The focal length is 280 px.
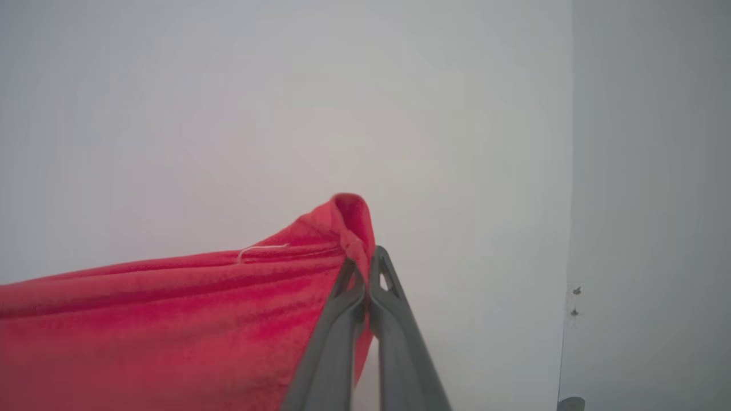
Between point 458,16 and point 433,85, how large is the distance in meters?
0.11

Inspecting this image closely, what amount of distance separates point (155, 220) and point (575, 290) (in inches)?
24.48

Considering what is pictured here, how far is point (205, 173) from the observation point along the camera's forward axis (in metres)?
0.39

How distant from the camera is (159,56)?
37.8 centimetres

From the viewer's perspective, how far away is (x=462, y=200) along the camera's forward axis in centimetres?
38.9

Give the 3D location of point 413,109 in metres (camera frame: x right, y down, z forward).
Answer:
(0.068, -0.131, 0.390)

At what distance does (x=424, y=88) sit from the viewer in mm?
390

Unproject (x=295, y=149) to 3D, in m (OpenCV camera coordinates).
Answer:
(-0.096, -0.077, 0.395)

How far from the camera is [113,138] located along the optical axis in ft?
1.24

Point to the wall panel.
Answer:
(650, 171)

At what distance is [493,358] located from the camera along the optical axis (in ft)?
1.43

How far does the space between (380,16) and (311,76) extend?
5.13 inches

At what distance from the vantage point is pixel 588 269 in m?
0.42

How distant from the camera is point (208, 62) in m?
0.38

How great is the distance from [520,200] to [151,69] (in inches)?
21.43
